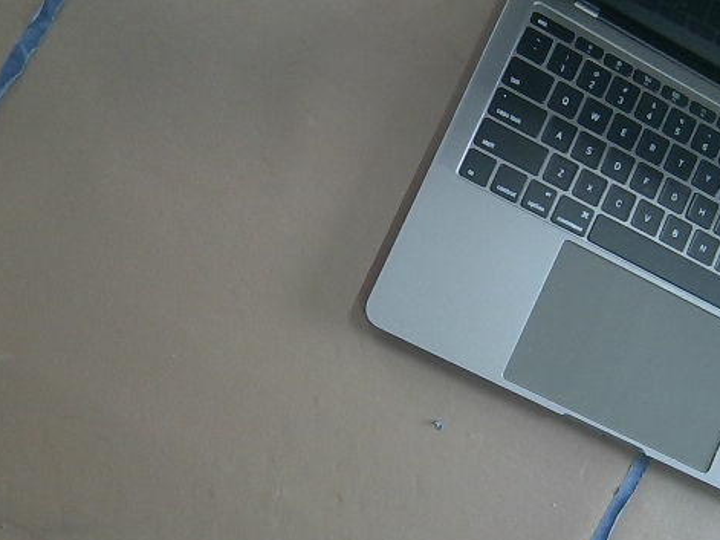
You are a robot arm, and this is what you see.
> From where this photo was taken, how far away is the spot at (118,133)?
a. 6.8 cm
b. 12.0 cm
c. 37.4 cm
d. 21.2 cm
c
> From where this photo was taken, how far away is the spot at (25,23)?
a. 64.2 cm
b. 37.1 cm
b
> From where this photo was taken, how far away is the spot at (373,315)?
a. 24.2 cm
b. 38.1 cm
b
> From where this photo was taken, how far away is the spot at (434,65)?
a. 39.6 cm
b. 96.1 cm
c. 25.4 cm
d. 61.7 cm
a
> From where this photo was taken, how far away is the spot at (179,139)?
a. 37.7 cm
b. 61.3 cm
a
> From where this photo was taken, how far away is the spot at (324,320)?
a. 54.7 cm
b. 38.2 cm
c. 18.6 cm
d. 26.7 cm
b
